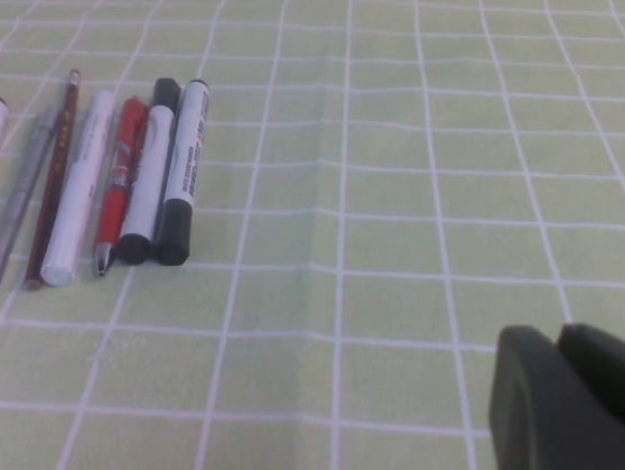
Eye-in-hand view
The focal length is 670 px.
Q: Would you say the spot at (287, 14) is behind the spot at (623, 240), depth-wise, from the camera's view? True or false?
A: true
Q: Need the farther of the spot at (290, 38) and the spot at (440, 331) from the camera.
A: the spot at (290, 38)
Q: Kindly provide the distance between the spot at (570, 469) and the spot at (440, 331). Report lengths in cm.
A: 20.2 centimeters
Q: Estimate the distance between the camera and the spot at (619, 82). Report lengths in cm.
A: 43.3 centimeters
